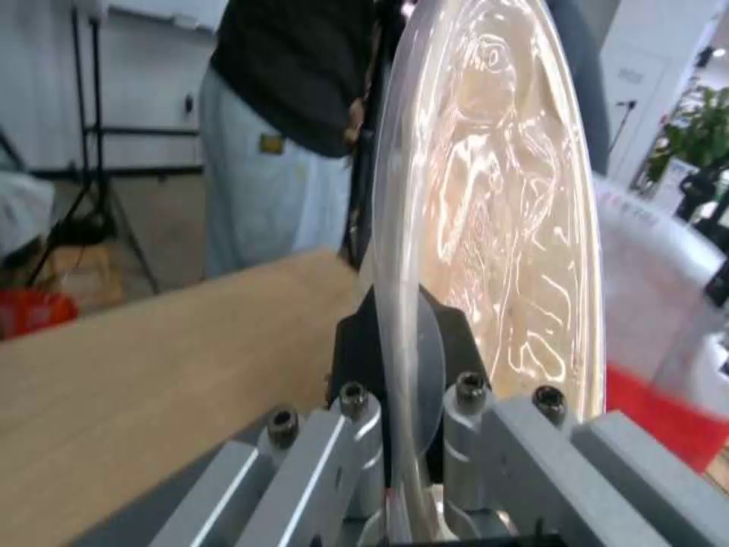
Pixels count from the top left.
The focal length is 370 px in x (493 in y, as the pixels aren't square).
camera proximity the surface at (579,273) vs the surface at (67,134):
The surface at (579,273).
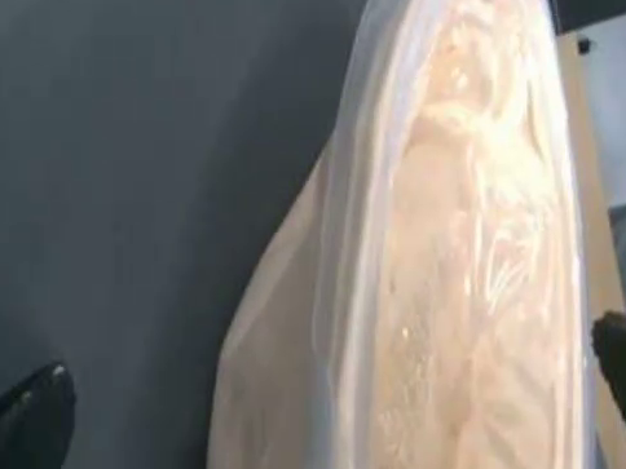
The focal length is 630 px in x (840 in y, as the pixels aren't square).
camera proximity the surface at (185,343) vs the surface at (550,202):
The surface at (185,343).
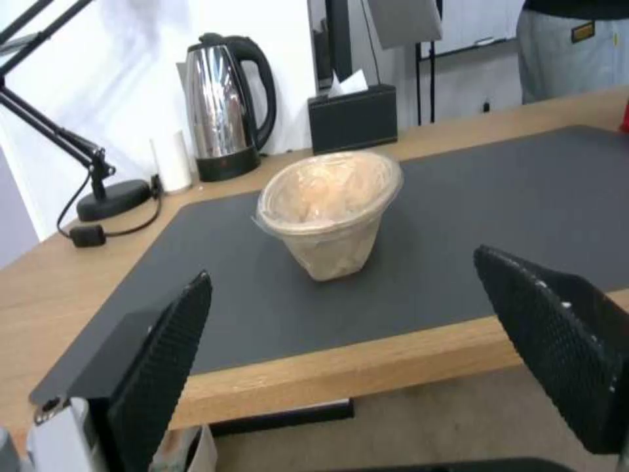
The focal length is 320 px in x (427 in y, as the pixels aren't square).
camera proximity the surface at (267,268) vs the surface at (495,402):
The surface at (267,268).
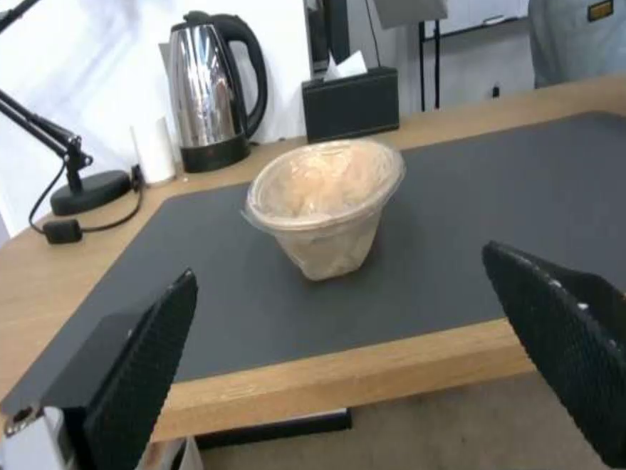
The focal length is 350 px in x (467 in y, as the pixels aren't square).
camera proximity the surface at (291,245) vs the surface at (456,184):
The surface at (291,245).
